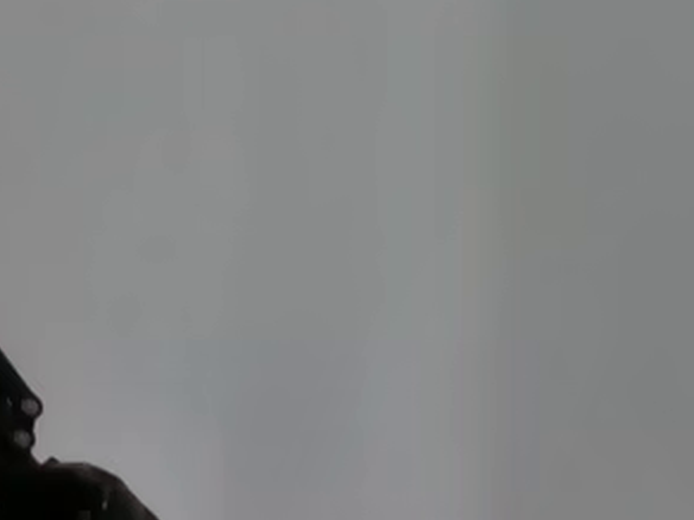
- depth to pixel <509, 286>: 54 centimeters
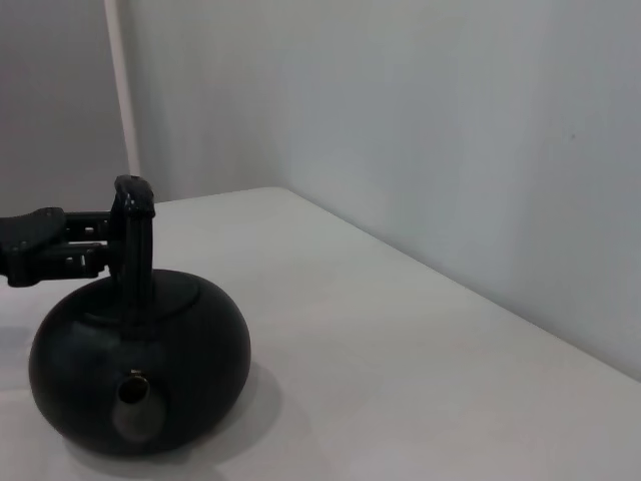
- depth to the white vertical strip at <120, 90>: 120 centimeters
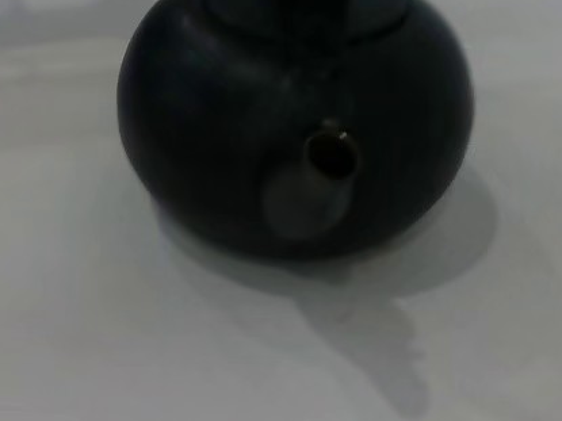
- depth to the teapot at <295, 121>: 24 centimeters
